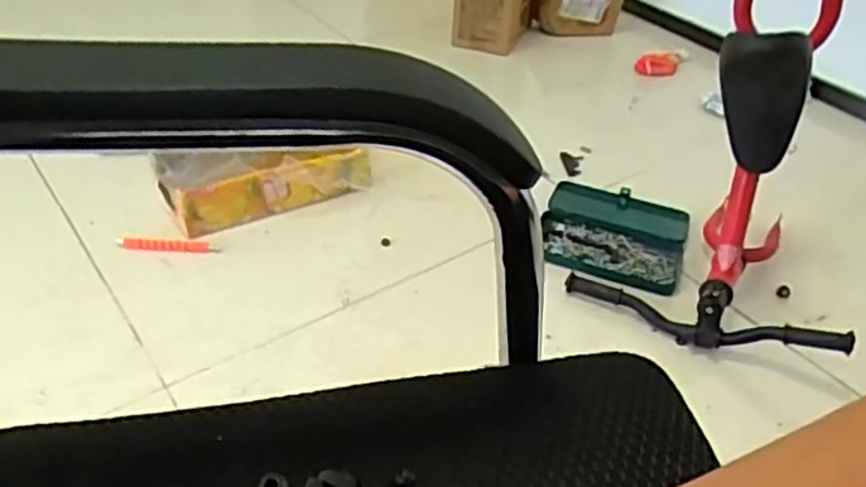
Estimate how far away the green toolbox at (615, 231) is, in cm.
130.1
